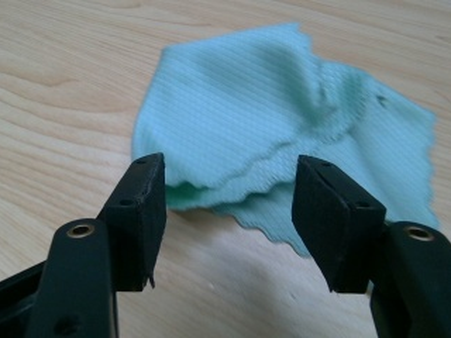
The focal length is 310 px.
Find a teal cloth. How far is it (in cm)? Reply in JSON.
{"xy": [252, 103], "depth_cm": 15.1}
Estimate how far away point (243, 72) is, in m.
0.150
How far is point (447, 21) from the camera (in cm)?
22.9
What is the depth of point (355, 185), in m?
0.079
